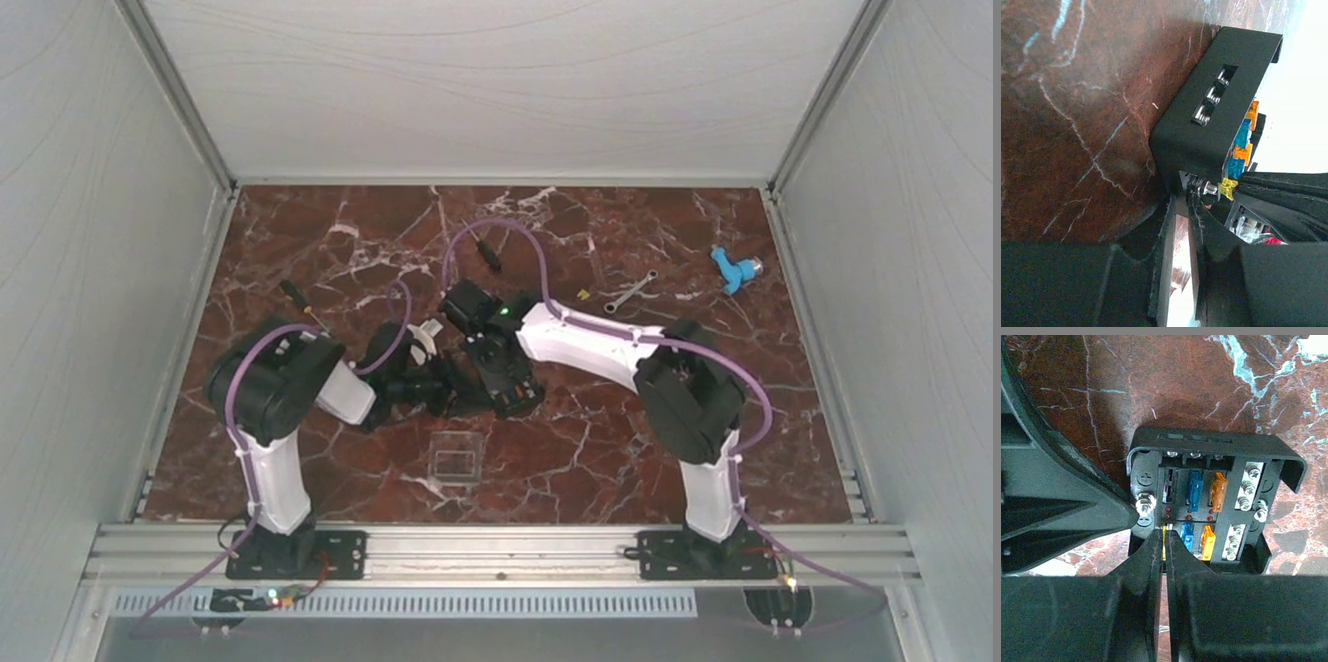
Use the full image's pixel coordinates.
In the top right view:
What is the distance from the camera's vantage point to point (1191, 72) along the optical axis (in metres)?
0.12

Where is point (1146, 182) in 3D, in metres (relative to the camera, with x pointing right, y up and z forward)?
(-0.008, -0.008, 0.121)

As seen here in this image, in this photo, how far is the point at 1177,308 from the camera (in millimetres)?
297

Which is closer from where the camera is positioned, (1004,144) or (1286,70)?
(1004,144)

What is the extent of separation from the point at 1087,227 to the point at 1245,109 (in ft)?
0.24

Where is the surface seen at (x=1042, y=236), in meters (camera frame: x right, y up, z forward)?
(-0.033, -0.020, 0.074)

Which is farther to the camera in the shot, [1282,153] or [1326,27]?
[1282,153]

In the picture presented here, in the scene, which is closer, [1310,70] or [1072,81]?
[1072,81]

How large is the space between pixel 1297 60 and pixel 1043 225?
0.68 m

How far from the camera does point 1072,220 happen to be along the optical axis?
3.26 inches

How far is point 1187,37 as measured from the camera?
110 millimetres

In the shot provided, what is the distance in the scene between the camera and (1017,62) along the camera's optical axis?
2.06 inches

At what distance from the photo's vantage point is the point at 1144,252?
6.9 cm

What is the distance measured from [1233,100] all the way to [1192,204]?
1.97 inches

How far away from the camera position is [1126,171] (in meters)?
0.10

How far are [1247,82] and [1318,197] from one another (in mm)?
60

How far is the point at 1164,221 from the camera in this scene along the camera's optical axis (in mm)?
102
